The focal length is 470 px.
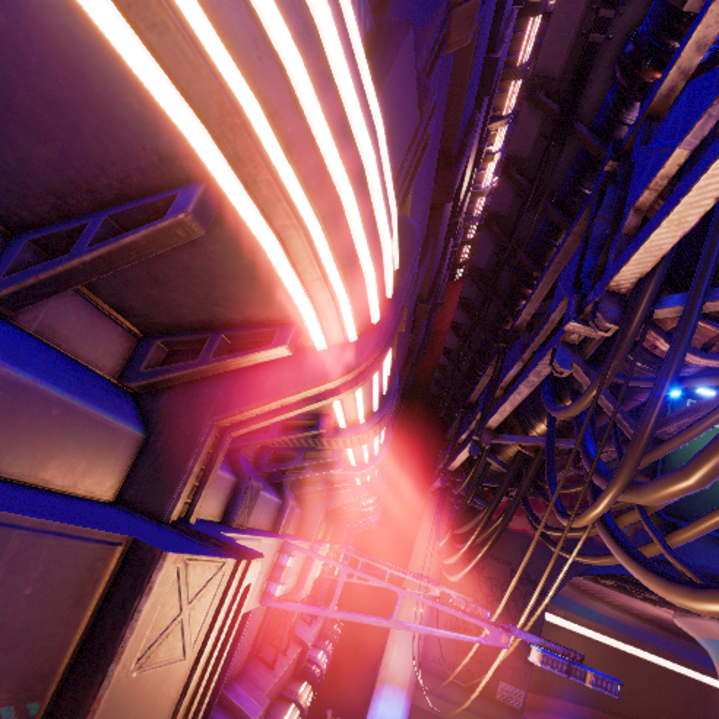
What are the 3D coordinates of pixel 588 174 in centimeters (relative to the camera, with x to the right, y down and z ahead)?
(351, -283, 756)

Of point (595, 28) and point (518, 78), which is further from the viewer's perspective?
point (518, 78)

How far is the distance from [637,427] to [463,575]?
974cm

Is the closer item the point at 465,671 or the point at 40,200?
the point at 40,200

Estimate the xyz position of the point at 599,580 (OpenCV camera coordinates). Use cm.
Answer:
(1409, 1311, 2747)

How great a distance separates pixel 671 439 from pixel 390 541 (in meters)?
17.4

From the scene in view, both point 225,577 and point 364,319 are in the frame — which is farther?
point 364,319

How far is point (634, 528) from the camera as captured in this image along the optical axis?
18824mm

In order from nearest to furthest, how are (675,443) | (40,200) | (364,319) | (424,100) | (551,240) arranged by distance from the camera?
(40,200), (364,319), (424,100), (675,443), (551,240)

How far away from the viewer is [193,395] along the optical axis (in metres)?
2.22

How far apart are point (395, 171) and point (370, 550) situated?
2052cm

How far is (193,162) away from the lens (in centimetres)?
129

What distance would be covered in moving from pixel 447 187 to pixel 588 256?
14.4 ft

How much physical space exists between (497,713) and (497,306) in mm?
14829

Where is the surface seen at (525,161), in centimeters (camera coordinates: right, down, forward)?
(296, -353, 877)

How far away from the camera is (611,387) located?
6223 mm

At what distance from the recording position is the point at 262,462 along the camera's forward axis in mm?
4399

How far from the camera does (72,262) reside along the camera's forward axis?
1.37 m

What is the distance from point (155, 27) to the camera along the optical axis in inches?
40.0

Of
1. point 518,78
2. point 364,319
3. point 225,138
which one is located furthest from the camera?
point 518,78

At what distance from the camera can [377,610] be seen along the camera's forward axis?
1971 centimetres

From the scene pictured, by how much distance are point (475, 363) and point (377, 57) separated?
1362 centimetres

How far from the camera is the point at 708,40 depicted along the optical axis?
4369mm
